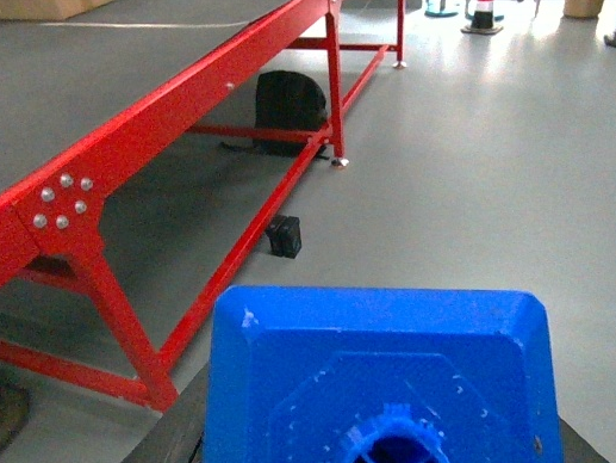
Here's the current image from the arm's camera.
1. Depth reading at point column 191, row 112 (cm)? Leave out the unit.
103.3
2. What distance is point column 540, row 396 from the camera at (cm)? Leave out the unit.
6.2
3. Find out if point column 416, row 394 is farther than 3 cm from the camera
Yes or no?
yes
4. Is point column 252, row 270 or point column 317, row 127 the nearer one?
point column 252, row 270
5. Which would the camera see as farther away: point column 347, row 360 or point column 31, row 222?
point column 31, row 222
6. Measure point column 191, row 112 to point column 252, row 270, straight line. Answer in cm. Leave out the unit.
78.3
